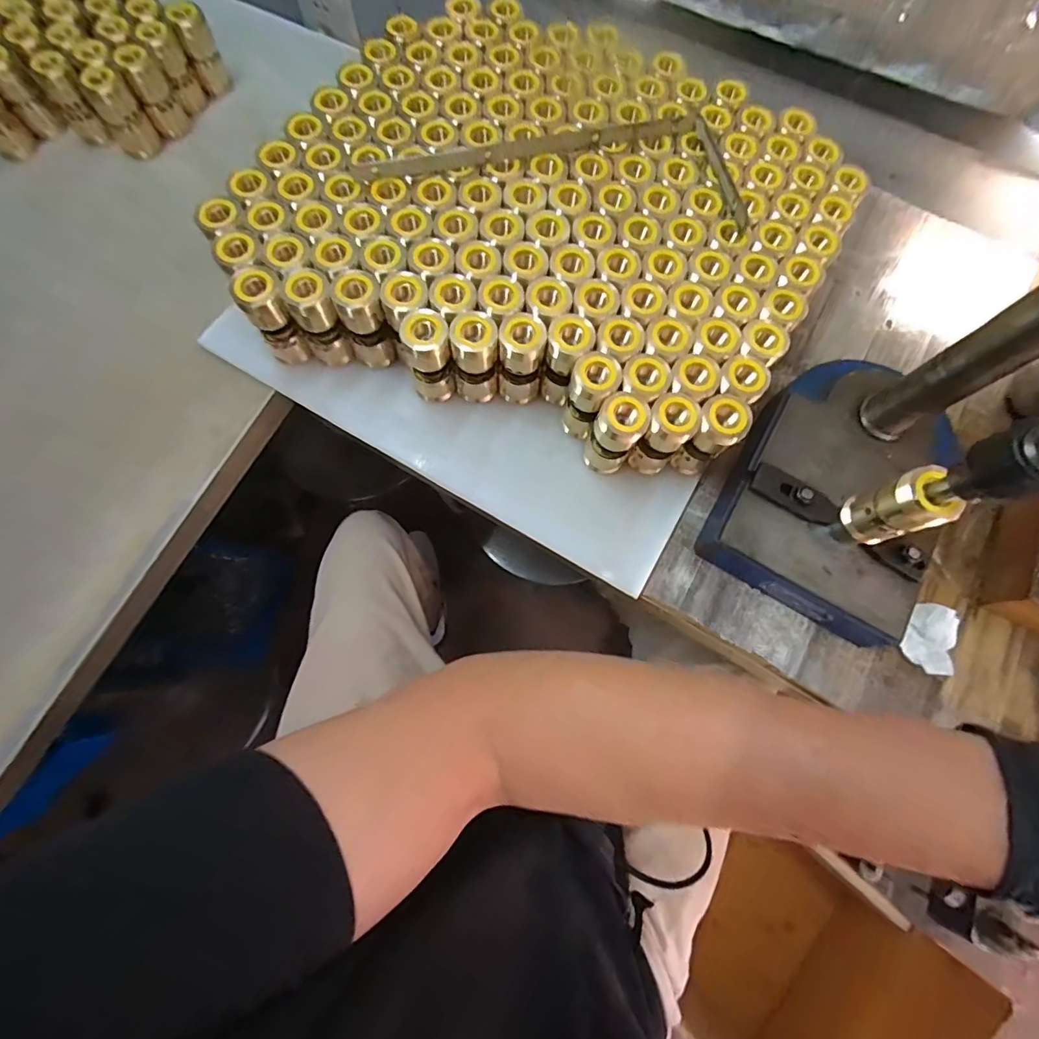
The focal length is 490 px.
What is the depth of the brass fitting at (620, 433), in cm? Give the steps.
Endpoints: (634, 396), (596, 472)
Real span ≈ 7.7 cm
Span in the image = sqrt((634 - 596)^2 + (472 - 396)^2) = 85 px
Distance = focal length * real span / span in the image = 490 * 7.7 / 85 = 44.4 cm
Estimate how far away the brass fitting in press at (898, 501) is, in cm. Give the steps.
Endpoints: (833, 538), (965, 500)
Real span ≈ 10.7 cm
Span in the image = sqrt((965 - 833)^2 + (538 - 500)^2) = 137 px
Distance = focal length * real span / span in the image = 490 * 10.7 / 137 = 38.3 cm
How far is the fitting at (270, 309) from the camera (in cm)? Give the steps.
Endpoints: (246, 267), (291, 364)
Real span ≈ 10.1 cm
Span in the image = sqrt((291 - 246)^2 + (364 - 267)^2) = 107 px
Distance = focal length * real span / span in the image = 490 * 10.1 / 107 = 46.3 cm
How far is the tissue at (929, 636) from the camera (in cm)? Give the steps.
Endpoints: (930, 602), (930, 676)
Real span ≈ 6.6 cm
Span in the image = 676 - 602 = 74 px
Distance = focal length * real span / span in the image = 490 * 6.6 / 74 = 43.7 cm
